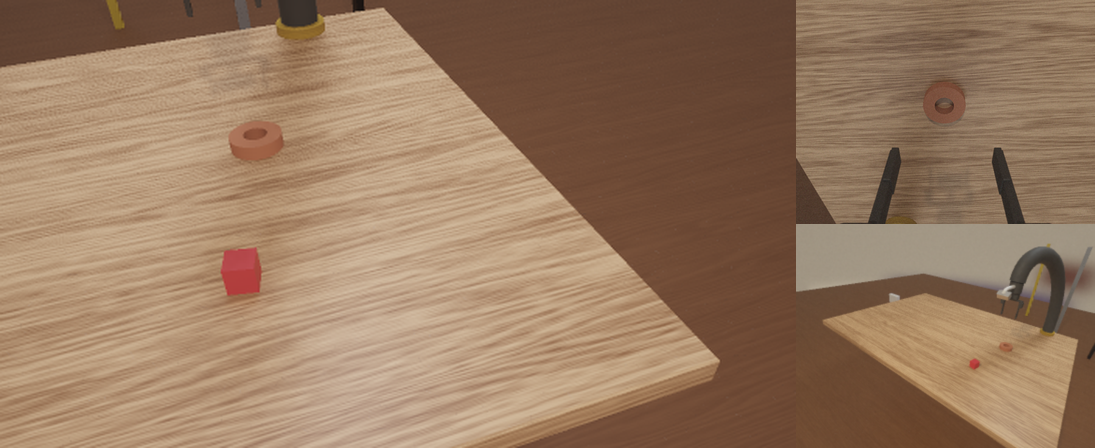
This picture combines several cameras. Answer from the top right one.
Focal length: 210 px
**Question:** Which is at a greater distance from the camera, point (1017, 65) or point (837, 145)?
**Answer:** point (837, 145)

**Question:** Which one is less deep in the scene, point (978, 125) or point (973, 65)?
**Answer:** point (973, 65)

**Question:** Quick sanity check: point (975, 127) more than 17cm out from the camera? Reply YES or NO.
**Answer:** YES

**Question:** For the log: distance between point (1092, 75) and point (978, 125)?
**Answer:** about 20cm

